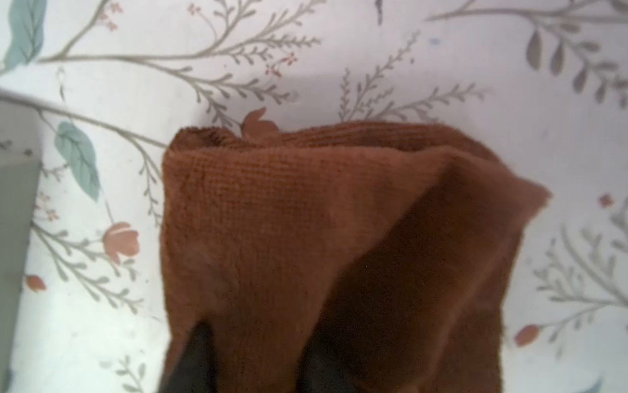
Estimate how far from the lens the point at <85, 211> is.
It's about 9.0 cm away.
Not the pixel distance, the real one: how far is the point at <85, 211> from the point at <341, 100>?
About 8.4 cm apart.
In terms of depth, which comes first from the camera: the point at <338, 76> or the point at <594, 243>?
The point at <338, 76> is closer.
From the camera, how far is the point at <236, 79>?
About 9.0 cm.
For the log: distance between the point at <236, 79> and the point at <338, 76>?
Somewhere around 3.0 cm.
